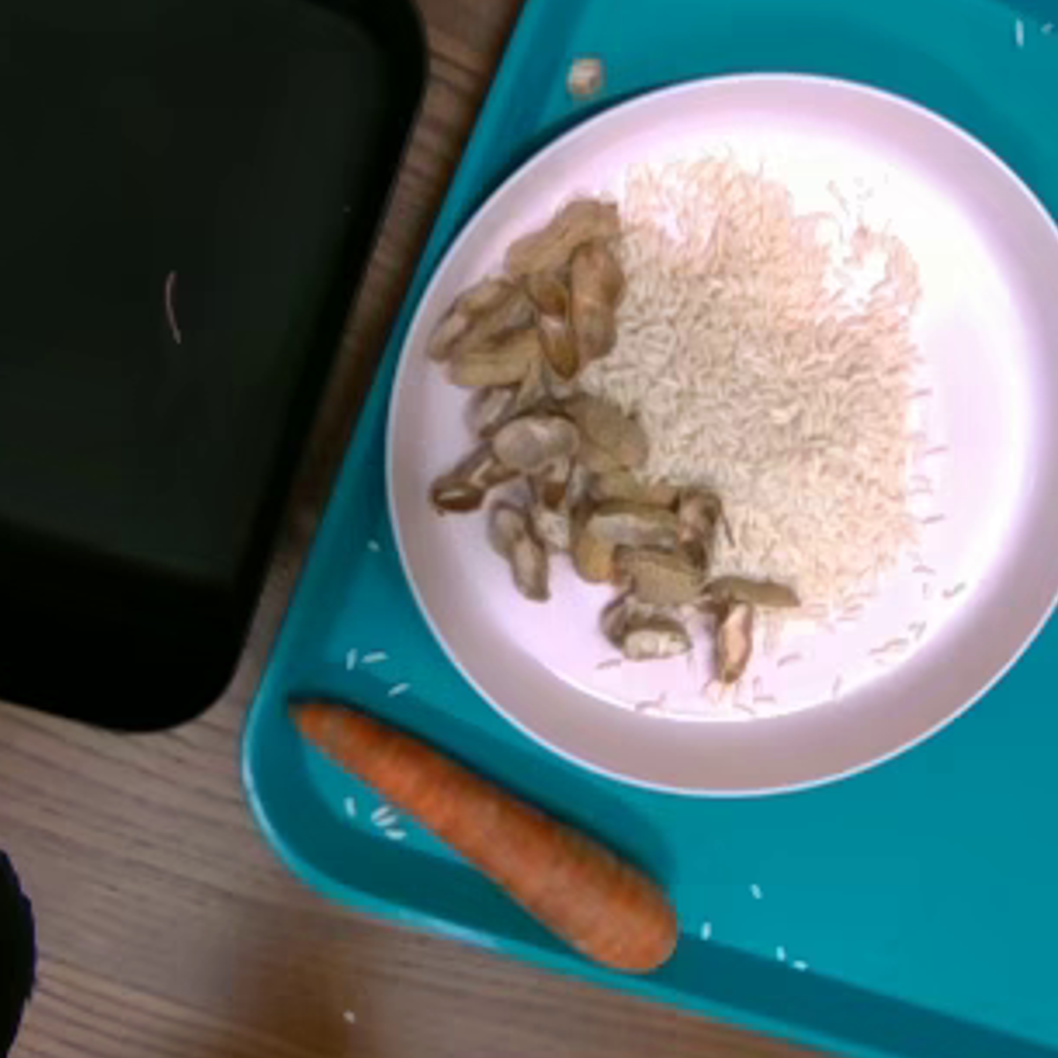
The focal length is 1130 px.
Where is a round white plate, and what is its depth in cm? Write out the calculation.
Location: (862, 681)
Opposite edges: (747, 78), (747, 792)
Apparent span = 792 − 78 = 714 px
Actual span ≈ 18.9 cm
Depth = focal length × actual span ÷ apparent span = 1130 × 18.9 ÷ 714 = 29.9 cm
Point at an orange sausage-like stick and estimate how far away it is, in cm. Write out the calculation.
Location: (591, 896)
Opposite edges: (310, 701), (668, 952)
Apparent span = √((668 − 310)² + (952 − 701)²) = 437 px
Actual span ≈ 12.3 cm
Depth = focal length × actual span ÷ apparent span = 1130 × 12.3 ÷ 437 = 31.8 cm
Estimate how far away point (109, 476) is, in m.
0.289
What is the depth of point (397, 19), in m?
0.264
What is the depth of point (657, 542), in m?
0.291
